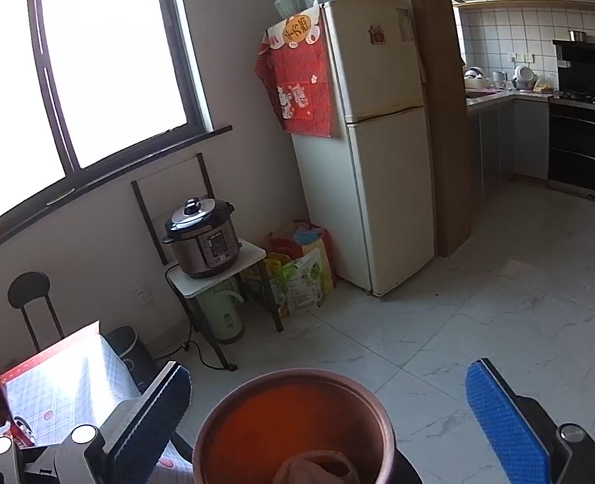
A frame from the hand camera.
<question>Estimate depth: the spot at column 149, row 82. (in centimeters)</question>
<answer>Approx. 146 cm</answer>
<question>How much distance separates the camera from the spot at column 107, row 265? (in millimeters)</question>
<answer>Approx. 1409 mm</answer>
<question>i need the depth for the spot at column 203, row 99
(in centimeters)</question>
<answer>Approx. 151 cm</answer>
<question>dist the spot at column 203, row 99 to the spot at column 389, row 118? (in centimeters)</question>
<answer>Approx. 87 cm</answer>
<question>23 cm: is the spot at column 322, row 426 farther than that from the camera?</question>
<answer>Yes</answer>
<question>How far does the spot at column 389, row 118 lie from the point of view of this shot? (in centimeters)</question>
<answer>Approx. 134 cm</answer>
